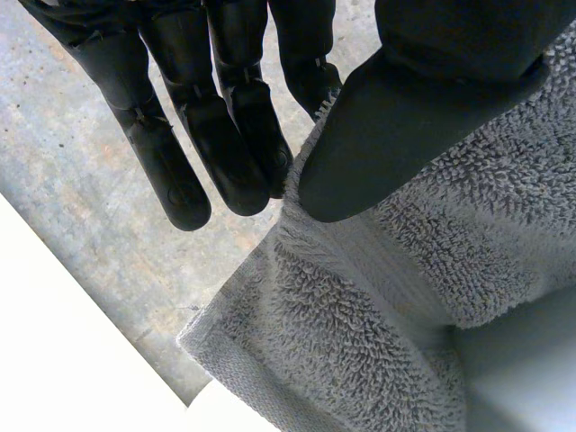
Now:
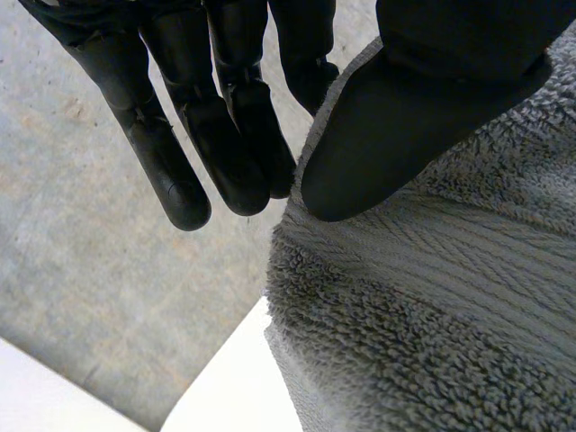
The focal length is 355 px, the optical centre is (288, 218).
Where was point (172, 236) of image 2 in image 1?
[236, 226]
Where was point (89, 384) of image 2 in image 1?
[140, 344]
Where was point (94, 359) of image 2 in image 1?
[149, 323]
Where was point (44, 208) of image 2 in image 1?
[134, 181]
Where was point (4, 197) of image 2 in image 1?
[105, 167]
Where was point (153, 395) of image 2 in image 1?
[191, 368]
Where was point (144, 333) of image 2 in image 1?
[194, 309]
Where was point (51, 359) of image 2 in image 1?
[114, 314]
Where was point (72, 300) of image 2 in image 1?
[140, 266]
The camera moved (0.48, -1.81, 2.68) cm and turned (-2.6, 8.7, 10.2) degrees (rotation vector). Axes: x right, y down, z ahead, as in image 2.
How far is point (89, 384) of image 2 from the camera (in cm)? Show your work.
Match in image 1: (140, 344)
Lens distortion: small
With the camera's turn undone = (140, 344) rotated by (2.6, -8.7, -10.2) degrees = (101, 365)
Shift in y = 365 − 384 = -19 px
Pixels from centre = 365 − 218 = 147 px
Depth = (focal length × move down − pixels from centre × move ahead) / shift = (355 × (-1.81) − 147 × 2.68) / (-19) = (-642.55 − 393.96) / (-19) = -1036.51 / (-19) = 54.6 cm
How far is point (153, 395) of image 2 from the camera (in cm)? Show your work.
Match in image 1: (191, 368)
Lens distortion: small
With the camera's turn undone = (191, 368) rotated by (2.6, -8.7, -10.2) degrees = (161, 376)
Shift in y = 376 − 395 = -19 px
Pixels from centre = 376 − 218 = 158 px
Depth = (focal length × move down − pixels from centre × move ahead) / shift = (355 × (-1.81) − 158 × 2.68) / (-19) = (-642.55 − 423.44) / (-19) = -1065.99 / (-19) = 56.1 cm
